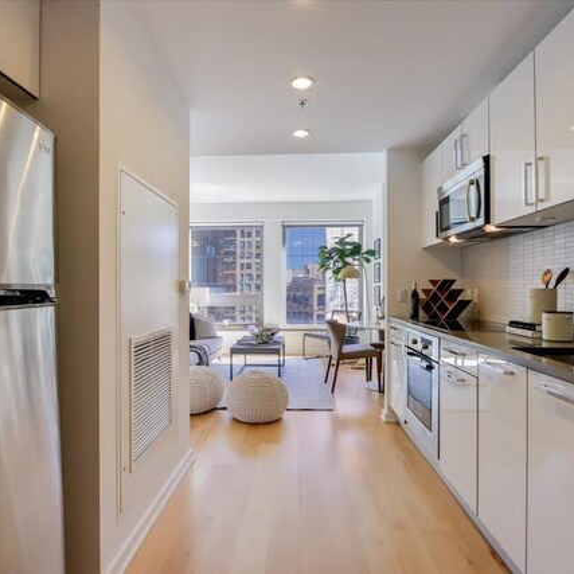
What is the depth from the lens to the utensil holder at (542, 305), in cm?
213.7
